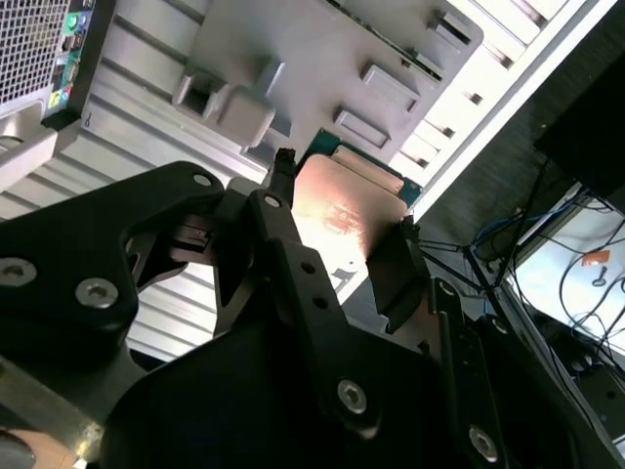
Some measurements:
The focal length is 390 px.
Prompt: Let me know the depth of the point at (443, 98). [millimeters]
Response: ~374 mm.

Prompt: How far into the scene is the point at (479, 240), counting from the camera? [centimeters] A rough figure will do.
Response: ~137 cm.

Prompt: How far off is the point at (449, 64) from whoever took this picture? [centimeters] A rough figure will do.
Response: ~35 cm.

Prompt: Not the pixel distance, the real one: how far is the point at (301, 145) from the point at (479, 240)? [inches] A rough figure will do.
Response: ~46 in.

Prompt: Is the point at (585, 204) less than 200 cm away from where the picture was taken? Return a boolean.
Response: True

